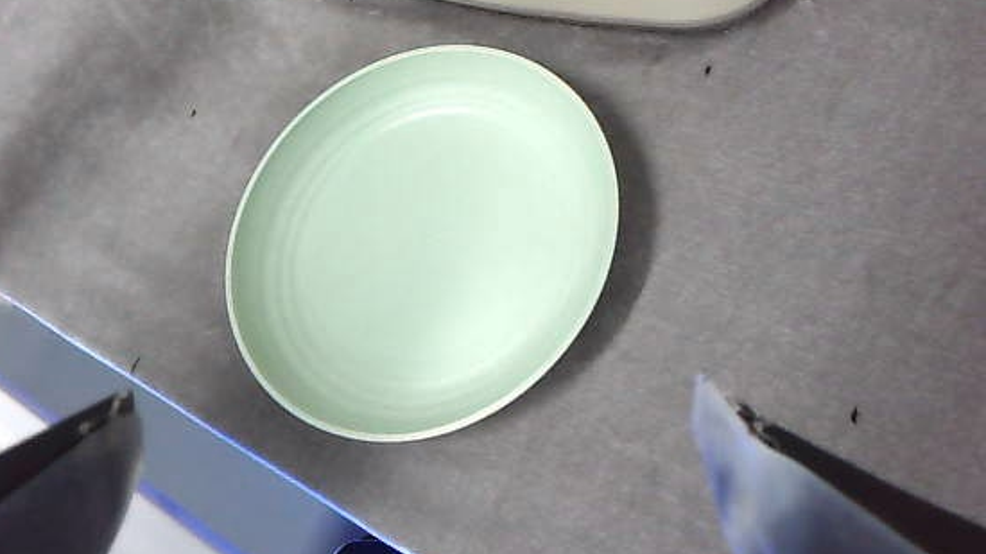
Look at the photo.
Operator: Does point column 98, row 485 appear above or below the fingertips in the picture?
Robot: below
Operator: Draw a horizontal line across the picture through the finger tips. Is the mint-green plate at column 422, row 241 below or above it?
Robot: above
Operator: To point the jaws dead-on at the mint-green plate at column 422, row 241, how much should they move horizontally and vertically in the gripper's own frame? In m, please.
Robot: left: 0.001 / down: 0.062
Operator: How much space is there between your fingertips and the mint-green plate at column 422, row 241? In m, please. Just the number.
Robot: 0.261
